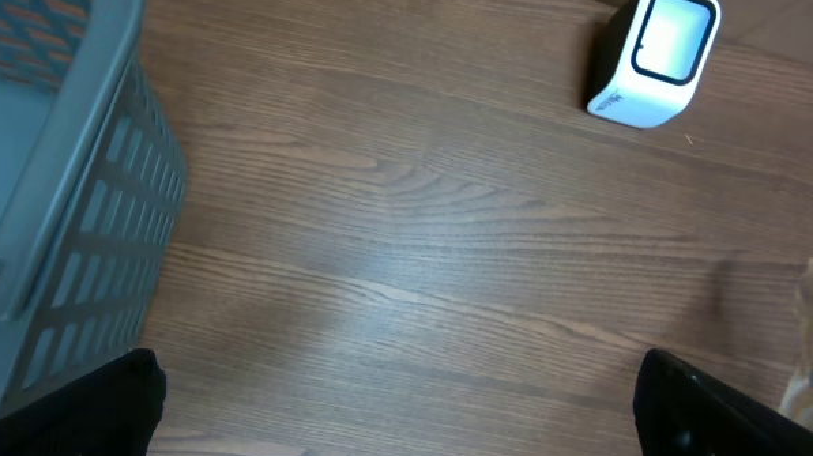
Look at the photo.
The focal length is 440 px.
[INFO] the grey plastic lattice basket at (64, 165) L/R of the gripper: left
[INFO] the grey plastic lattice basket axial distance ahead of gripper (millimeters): 81
